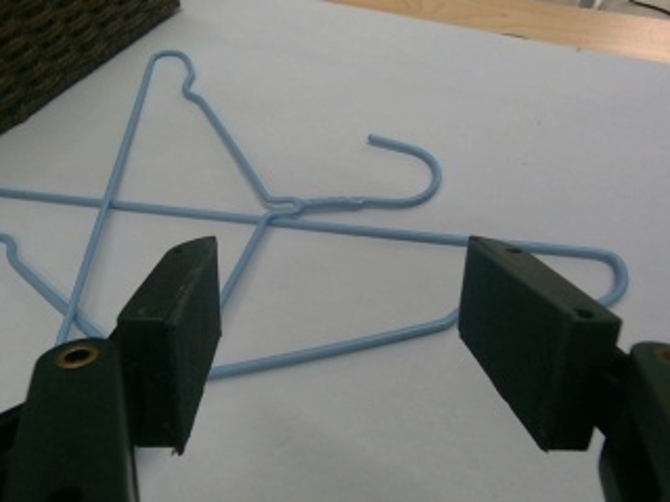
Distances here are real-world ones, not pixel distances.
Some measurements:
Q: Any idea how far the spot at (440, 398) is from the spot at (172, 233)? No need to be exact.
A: roughly 17 centimetres
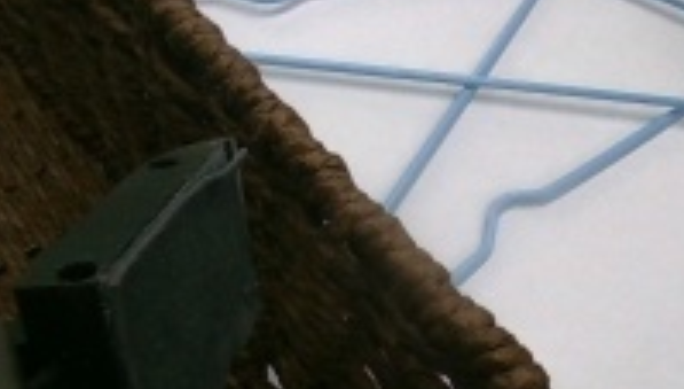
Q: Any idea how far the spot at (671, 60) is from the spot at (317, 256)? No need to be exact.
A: roughly 27 centimetres
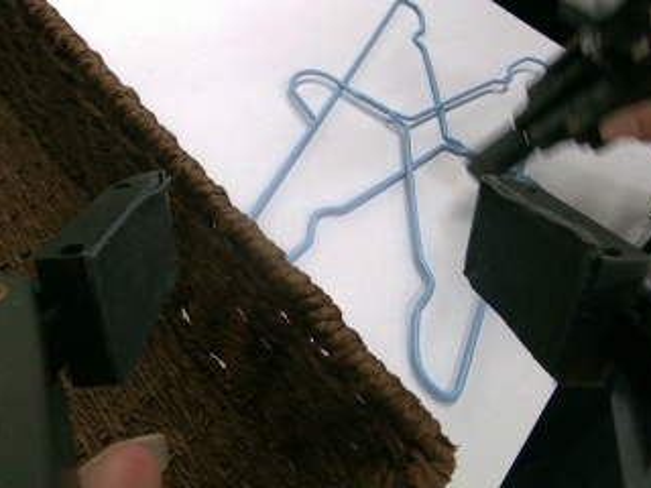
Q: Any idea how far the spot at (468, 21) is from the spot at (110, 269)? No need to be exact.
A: roughly 55 centimetres
